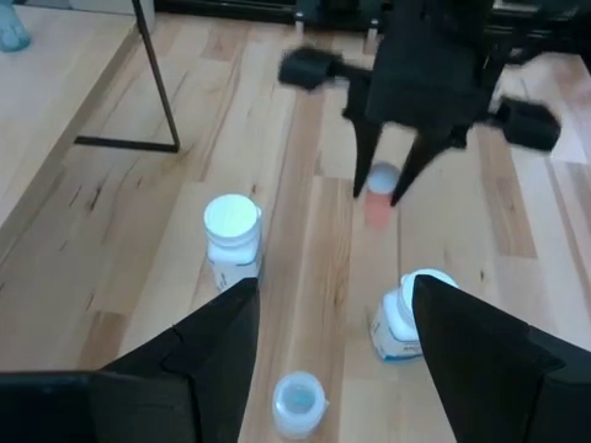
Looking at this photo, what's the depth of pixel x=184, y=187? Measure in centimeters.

40.8 centimeters

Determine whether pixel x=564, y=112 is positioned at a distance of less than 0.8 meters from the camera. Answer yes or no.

Yes

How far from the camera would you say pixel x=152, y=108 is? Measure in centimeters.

47.8 centimeters

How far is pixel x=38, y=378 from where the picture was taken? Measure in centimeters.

3.6 centimeters

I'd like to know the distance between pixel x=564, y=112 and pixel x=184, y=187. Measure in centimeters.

47.7 centimeters

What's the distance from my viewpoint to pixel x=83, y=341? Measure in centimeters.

31.3 centimeters

